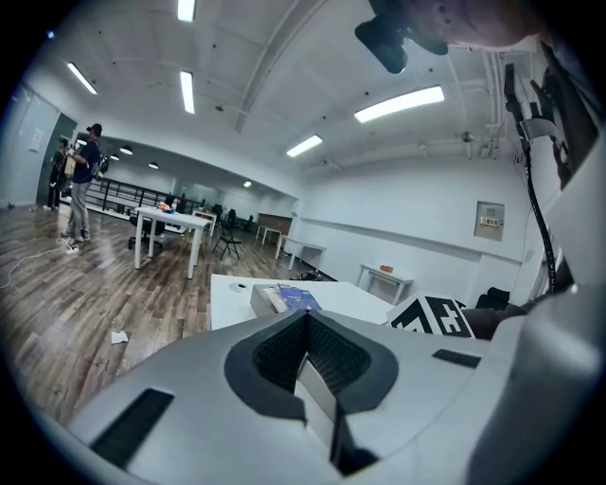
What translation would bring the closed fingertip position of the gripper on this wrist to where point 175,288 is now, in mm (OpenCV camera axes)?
(-1453, 480, 1121)

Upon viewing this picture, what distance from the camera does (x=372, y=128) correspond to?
2246 millimetres

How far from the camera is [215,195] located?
496.4cm

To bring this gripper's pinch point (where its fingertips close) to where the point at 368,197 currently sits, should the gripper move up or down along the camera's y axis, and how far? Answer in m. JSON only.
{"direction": "up", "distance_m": 1.043}

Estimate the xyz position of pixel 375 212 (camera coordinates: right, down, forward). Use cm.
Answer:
(150.1, -60.2, 286.2)

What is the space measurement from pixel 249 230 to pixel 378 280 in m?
5.214

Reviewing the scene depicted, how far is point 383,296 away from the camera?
8.081 ft

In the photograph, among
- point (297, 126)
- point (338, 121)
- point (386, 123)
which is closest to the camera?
point (386, 123)

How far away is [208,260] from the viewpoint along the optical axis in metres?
2.356

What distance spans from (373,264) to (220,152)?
4.867 m

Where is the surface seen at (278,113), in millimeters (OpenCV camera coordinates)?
(-593, -2871, 2562)

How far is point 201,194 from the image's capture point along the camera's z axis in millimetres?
4685

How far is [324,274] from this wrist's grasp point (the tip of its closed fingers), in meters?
3.795

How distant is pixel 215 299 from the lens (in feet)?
1.088

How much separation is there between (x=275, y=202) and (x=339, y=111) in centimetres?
439.7

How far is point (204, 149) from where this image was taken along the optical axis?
10.033 ft

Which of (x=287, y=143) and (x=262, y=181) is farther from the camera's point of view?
(x=262, y=181)

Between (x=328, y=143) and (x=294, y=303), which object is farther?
(x=328, y=143)

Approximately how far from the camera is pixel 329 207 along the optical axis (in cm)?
400.9

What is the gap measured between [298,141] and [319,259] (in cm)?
332.0

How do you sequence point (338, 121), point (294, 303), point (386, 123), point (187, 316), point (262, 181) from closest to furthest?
point (294, 303) → point (187, 316) → point (386, 123) → point (338, 121) → point (262, 181)

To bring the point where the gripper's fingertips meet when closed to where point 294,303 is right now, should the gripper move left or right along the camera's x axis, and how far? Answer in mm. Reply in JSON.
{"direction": "left", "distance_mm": 29}

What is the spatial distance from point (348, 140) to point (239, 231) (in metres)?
5.139

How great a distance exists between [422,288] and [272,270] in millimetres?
2880

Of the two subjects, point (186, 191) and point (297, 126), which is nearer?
point (297, 126)

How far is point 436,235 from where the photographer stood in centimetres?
186.4

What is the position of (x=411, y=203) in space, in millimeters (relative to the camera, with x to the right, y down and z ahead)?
(1983, -703, 2277)
